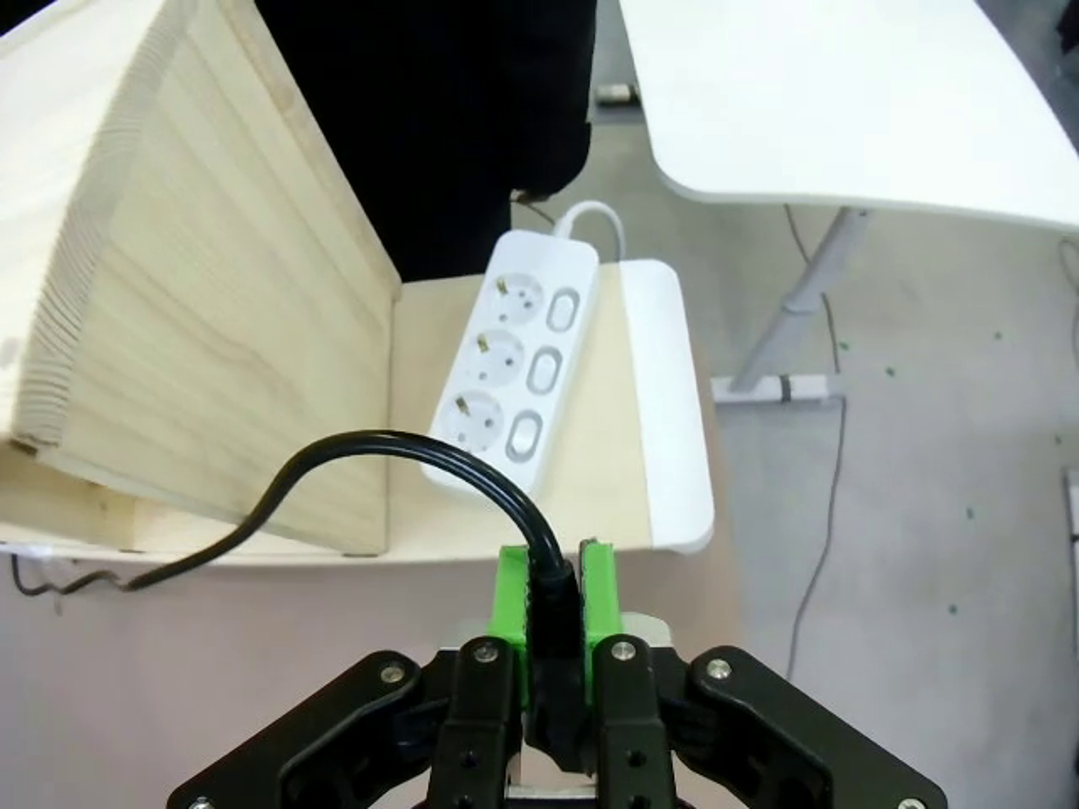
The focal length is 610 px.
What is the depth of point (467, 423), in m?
0.35
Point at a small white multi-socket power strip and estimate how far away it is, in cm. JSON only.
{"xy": [511, 375], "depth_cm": 35.9}
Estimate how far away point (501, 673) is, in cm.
9.7
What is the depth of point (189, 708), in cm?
39.3
